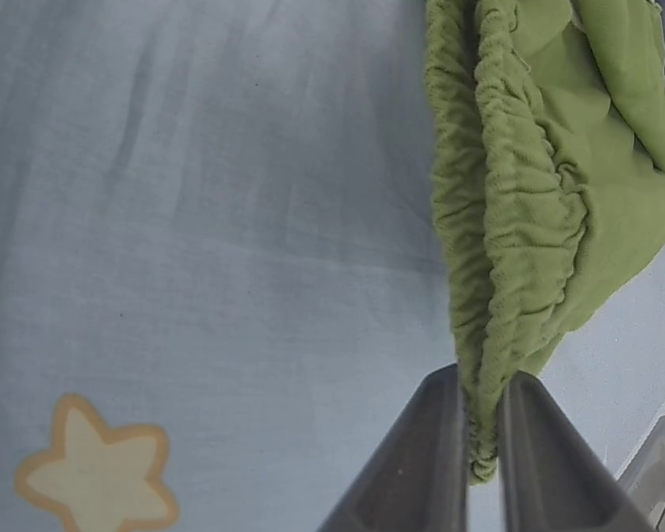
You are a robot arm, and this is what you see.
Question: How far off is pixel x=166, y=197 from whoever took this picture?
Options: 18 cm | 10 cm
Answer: 10 cm

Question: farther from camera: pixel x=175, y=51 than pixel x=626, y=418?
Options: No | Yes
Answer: No

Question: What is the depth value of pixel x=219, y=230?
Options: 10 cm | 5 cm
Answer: 10 cm

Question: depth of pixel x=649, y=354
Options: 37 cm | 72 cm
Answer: 37 cm

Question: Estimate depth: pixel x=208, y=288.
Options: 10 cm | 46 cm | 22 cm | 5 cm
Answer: 10 cm

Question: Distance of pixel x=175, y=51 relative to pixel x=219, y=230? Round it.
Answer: 4 cm

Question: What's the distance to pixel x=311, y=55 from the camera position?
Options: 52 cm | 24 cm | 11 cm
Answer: 11 cm

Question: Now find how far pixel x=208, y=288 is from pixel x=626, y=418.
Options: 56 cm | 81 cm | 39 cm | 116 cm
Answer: 39 cm

